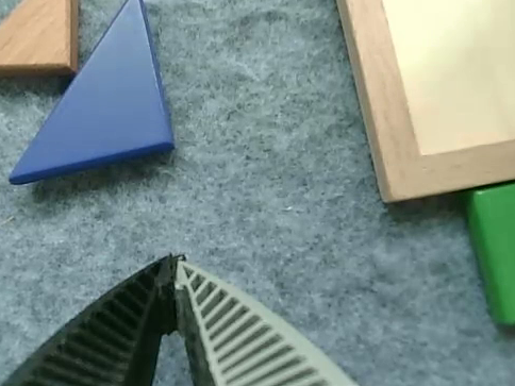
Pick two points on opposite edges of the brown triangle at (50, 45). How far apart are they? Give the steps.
Actual size ≈ 2.5 cm
Opposite edges: (12, 10), (76, 70)
Size in the image = √((76 − 12)² + (70 − 10)²) = 88 px
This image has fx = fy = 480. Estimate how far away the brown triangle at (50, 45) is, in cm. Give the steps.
Depth = focal length × actual size ÷ size in the image = 480 × 2.5 ÷ 88 = 13.6 cm
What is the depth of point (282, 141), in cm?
13.7
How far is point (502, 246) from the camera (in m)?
0.12
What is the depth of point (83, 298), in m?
0.14
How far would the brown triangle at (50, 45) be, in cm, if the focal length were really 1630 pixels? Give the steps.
Depth = focal length × actual size ÷ size in the image = 1630 × 2.5 ÷ 88 = 46.3 cm
